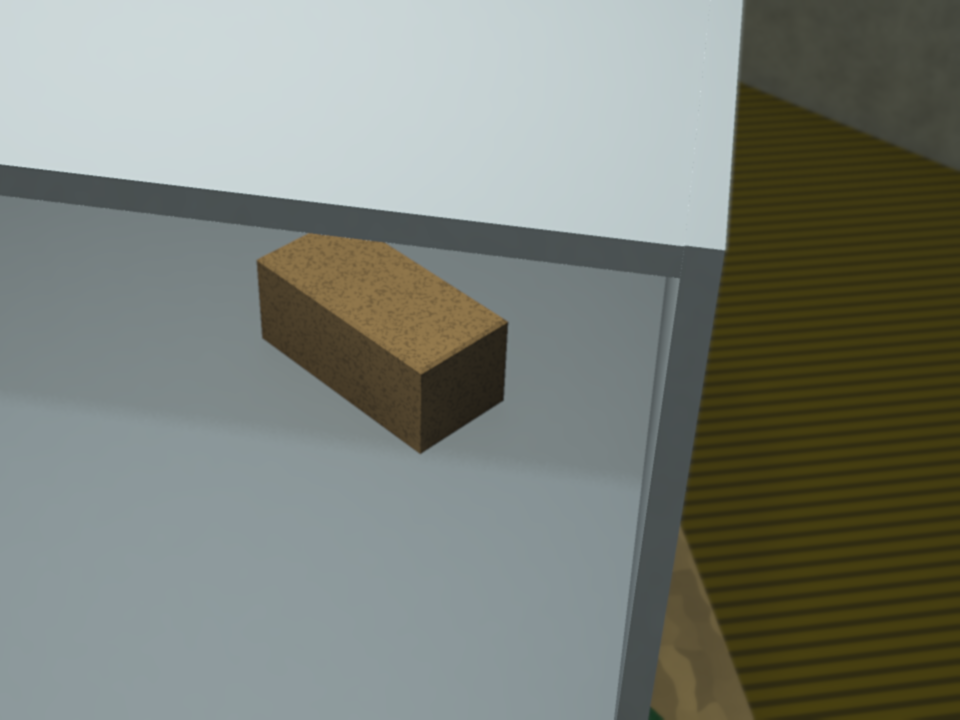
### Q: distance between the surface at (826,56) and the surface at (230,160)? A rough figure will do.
316 centimetres

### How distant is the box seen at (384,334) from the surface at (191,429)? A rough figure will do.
5 centimetres

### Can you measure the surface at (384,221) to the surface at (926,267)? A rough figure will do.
282 centimetres

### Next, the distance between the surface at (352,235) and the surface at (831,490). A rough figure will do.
230 centimetres

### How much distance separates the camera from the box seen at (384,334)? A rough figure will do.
37 centimetres

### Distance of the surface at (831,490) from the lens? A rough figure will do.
244 centimetres

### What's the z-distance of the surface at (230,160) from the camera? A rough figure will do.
23 centimetres

